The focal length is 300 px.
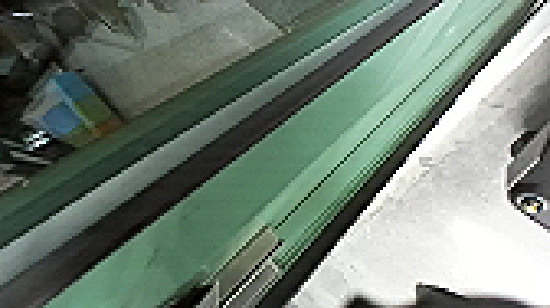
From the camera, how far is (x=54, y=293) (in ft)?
0.534

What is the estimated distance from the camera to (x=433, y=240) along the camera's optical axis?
993mm

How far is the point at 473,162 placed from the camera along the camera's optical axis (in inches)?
37.20

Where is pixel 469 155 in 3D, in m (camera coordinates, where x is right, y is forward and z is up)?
(0.628, 0.949, -0.005)

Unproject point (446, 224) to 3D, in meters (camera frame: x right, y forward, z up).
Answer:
(0.570, 0.976, -0.233)

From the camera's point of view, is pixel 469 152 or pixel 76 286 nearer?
pixel 76 286

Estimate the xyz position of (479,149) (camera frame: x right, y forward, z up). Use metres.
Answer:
(0.651, 0.937, 0.016)

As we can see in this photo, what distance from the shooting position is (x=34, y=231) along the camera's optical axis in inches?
6.47

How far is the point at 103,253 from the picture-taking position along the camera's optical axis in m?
0.177

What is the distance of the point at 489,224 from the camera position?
929 millimetres

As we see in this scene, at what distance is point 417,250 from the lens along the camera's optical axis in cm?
101.1

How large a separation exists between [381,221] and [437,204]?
7.40 inches

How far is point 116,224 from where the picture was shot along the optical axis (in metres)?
0.185

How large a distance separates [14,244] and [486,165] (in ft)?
3.653

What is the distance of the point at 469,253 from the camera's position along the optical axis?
94.8 cm

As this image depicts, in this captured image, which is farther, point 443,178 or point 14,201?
point 443,178

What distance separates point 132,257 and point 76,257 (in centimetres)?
3.0

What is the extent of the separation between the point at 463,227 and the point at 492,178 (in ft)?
0.592

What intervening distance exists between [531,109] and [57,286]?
1.152 meters

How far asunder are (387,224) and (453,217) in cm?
20.5
